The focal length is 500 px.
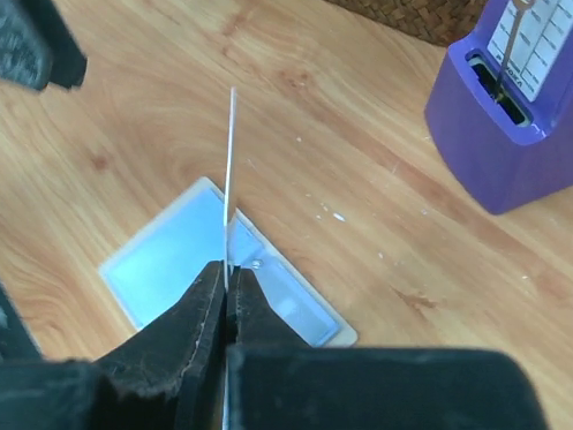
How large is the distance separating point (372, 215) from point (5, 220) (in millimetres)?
288

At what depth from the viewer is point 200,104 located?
1.309ft

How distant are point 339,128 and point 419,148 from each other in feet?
0.190

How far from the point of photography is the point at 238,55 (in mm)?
415

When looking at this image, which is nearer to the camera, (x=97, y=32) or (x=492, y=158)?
(x=492, y=158)

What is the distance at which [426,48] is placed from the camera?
38.3cm

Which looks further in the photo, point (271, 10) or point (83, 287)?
point (271, 10)

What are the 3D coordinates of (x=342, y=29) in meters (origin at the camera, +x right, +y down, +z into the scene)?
(0.045, -0.151, 0.406)

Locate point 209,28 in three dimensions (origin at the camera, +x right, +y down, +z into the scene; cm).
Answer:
(-6.9, -16.6, 43.6)

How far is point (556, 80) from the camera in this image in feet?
0.802

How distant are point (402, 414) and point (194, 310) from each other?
75 mm

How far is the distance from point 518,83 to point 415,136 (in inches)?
3.59

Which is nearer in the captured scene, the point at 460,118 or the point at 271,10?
the point at 460,118

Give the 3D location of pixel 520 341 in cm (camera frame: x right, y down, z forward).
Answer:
(12.9, 7.0, 28.3)

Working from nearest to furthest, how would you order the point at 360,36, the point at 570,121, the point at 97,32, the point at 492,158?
the point at 570,121, the point at 492,158, the point at 360,36, the point at 97,32

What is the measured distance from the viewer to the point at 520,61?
0.261 meters

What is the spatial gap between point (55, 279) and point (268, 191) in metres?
0.168

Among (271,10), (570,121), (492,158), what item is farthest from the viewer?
(271,10)

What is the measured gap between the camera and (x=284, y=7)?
43.0 cm

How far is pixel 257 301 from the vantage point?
0.109 m

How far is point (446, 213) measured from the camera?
12.70 inches

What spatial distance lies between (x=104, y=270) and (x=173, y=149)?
0.352ft

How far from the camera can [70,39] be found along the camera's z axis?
7.32 inches
